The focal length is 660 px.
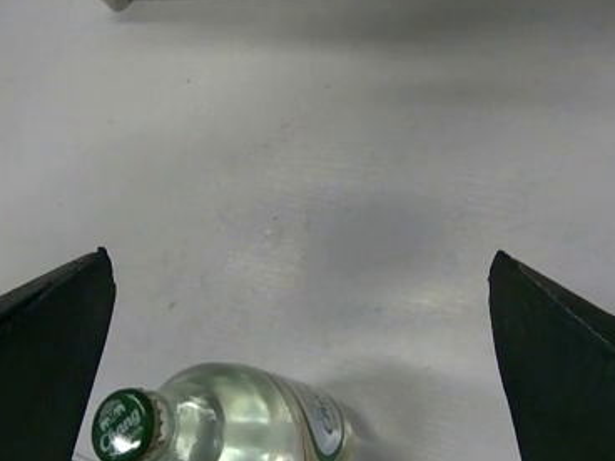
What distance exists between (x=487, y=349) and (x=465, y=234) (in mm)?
67

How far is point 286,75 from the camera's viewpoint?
472mm

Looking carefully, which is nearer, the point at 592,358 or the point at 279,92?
the point at 592,358

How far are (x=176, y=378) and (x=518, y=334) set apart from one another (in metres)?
0.182

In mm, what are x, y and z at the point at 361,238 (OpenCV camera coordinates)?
(34, 4, 405)

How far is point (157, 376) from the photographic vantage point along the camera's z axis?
0.435 meters

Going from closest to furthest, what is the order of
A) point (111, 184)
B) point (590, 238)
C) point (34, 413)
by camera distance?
point (34, 413), point (590, 238), point (111, 184)

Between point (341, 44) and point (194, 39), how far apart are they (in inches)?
5.27

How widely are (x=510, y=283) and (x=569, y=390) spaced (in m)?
0.036

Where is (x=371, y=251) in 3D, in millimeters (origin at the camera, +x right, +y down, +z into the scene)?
(39, 12, 400)

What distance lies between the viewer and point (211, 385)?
0.889 ft

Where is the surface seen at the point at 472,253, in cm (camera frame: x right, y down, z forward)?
(9.4, 1.2, 37.4)

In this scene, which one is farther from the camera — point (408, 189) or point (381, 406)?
point (408, 189)

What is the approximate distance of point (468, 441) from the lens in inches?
13.53

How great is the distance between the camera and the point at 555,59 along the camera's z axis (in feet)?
1.276

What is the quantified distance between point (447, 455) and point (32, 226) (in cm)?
36.7

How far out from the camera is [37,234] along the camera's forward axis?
52.5cm

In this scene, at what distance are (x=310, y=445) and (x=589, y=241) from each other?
0.182 meters

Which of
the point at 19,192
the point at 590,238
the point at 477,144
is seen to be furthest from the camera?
the point at 19,192

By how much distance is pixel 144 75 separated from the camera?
0.534 metres

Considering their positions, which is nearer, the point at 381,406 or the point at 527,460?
the point at 527,460

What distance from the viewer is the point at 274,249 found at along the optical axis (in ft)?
1.409

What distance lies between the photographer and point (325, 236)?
0.416 meters
